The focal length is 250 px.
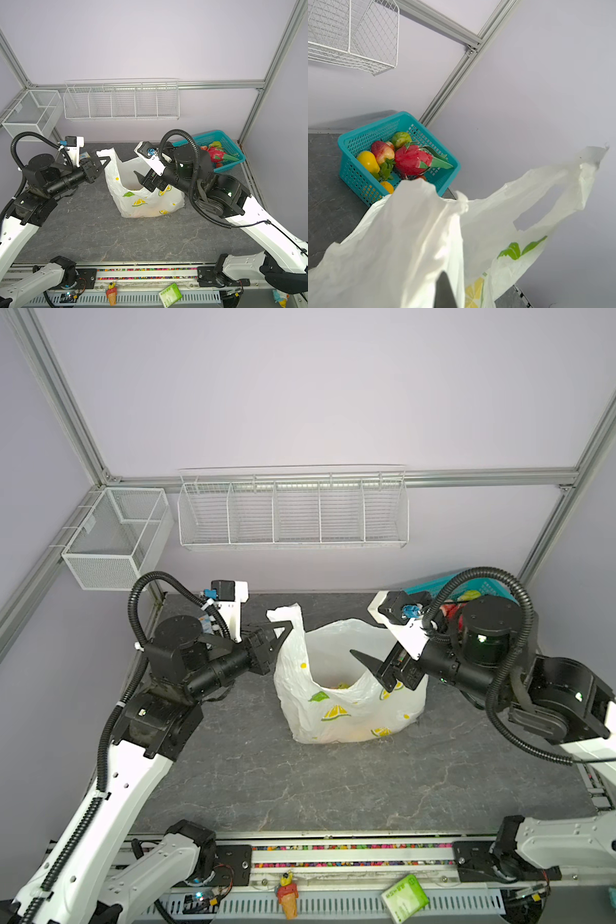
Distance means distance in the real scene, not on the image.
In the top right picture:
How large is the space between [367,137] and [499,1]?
0.578 metres

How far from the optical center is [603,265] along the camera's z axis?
2.427 ft

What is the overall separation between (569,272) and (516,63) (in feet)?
2.009

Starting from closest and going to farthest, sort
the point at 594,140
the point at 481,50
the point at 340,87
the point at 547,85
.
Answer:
the point at 340,87 < the point at 594,140 < the point at 547,85 < the point at 481,50

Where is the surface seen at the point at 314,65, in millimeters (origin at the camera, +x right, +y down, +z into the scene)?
(-347, -195, 530)

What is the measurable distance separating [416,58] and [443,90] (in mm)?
218

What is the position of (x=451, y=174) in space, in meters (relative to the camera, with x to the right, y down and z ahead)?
(-0.036, 0.057, 0.742)

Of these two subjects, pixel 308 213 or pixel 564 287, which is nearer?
pixel 308 213

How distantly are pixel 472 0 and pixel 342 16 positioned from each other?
1.270 ft

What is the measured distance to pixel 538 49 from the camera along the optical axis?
79.3 centimetres

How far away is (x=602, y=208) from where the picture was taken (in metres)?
0.733

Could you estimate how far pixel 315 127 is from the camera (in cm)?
65.6

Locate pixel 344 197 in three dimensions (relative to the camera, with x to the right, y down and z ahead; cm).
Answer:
(-28.5, 9.7, 56.1)

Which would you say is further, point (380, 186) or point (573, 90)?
point (573, 90)

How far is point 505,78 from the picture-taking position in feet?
2.779

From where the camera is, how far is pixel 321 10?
1.460 ft

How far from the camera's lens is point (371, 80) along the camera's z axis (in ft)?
2.227

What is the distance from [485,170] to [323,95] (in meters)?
0.566

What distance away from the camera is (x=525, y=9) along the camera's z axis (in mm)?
806

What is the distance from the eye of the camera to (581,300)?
0.770 m

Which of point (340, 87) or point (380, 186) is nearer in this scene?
point (380, 186)

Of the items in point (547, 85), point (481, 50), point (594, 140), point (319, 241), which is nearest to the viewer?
point (319, 241)

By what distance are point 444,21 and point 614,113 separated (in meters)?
0.502
